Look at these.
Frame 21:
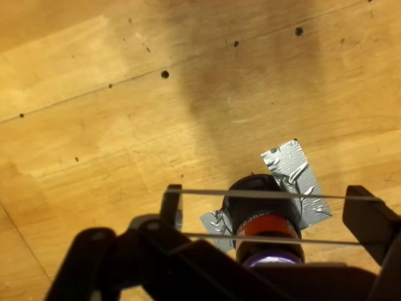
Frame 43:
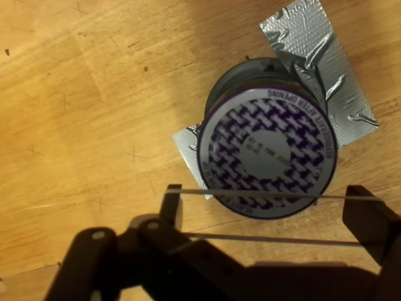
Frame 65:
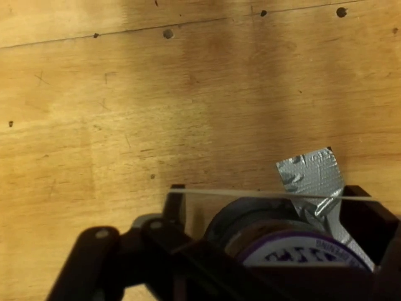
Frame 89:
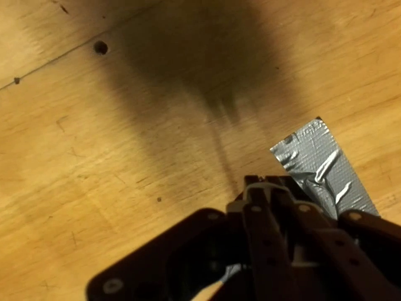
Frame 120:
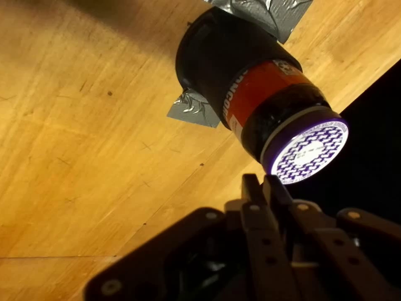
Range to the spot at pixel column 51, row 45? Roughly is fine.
23 centimetres or so.
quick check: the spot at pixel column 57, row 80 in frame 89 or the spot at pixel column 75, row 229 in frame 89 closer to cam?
It's the spot at pixel column 57, row 80 in frame 89.
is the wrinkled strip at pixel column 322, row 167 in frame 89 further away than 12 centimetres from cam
Yes.
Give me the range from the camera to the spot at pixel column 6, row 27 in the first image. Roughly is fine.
Depth: 36 centimetres.
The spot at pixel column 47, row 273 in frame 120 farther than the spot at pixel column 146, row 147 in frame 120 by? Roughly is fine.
Depth difference is 10 centimetres.
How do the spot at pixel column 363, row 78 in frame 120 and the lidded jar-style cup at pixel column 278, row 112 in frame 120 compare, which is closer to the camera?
The lidded jar-style cup at pixel column 278, row 112 in frame 120, it seems.
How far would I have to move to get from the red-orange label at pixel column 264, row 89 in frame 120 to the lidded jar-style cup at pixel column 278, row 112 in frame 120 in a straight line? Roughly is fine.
roughly 2 centimetres
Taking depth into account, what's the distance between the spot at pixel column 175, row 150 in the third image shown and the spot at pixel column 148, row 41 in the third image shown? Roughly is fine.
Best guess: 11 centimetres.
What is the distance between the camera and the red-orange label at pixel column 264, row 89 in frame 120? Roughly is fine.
The depth is 22 centimetres.
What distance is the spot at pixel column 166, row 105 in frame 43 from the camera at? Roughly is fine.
About 29 centimetres from the camera.
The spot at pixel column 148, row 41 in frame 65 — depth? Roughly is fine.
29 centimetres or so.
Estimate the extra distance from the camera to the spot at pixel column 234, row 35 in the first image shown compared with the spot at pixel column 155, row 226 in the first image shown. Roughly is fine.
Approximately 23 centimetres.
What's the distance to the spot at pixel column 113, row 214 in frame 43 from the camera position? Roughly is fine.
Maybe 33 centimetres.
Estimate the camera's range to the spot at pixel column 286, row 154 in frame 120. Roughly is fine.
It's 20 centimetres away.
